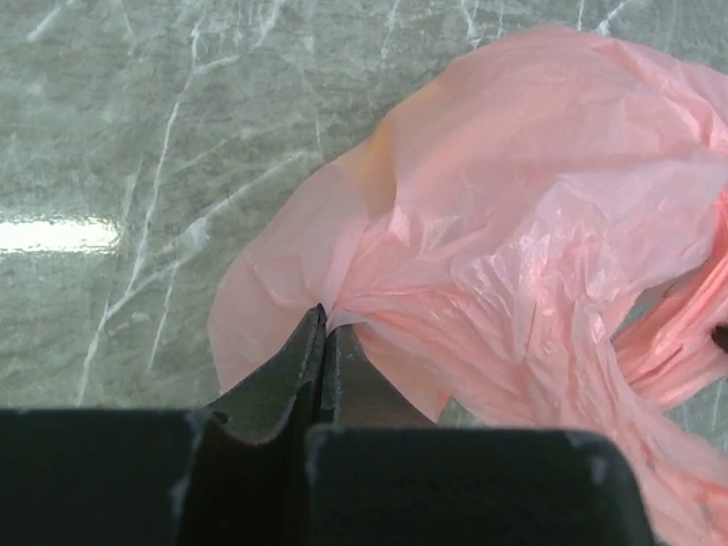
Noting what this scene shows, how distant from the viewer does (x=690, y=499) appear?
215mm

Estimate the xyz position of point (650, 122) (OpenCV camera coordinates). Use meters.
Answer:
(0.115, -0.060, 0.212)

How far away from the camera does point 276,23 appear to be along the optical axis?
1.060 ft

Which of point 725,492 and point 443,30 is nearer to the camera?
point 725,492

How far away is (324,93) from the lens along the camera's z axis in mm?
334

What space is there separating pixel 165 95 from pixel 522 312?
0.768 feet

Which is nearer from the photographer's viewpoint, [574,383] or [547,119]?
[574,383]

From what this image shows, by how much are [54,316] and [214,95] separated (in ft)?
0.492

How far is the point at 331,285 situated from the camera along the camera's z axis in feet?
0.500

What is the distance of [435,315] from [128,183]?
0.662 feet

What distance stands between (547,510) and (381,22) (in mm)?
373

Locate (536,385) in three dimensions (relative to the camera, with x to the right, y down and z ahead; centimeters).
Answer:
(5.6, 3.7, 17.5)

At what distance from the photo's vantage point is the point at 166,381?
28.6 centimetres

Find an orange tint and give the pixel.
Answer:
(381, 150)

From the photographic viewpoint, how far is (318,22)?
33.5 cm

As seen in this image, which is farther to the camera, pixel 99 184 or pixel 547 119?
pixel 99 184

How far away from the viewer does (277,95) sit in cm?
32.1

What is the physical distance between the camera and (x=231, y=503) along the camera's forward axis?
0.154 feet
